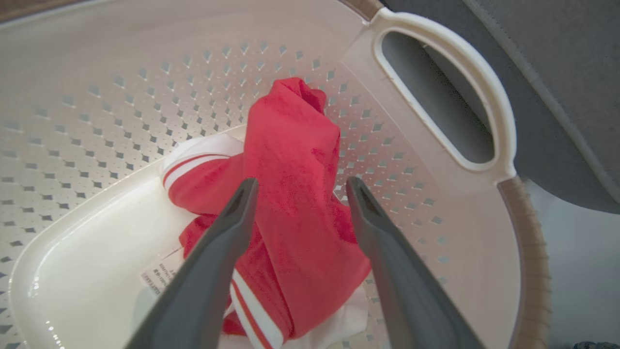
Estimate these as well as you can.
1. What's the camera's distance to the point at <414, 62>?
13.4 cm
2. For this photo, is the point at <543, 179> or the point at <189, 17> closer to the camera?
the point at <189, 17>
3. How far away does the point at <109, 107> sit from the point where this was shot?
13.9 cm
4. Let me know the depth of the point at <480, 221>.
13.4 cm
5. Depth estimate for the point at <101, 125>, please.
14.6 cm
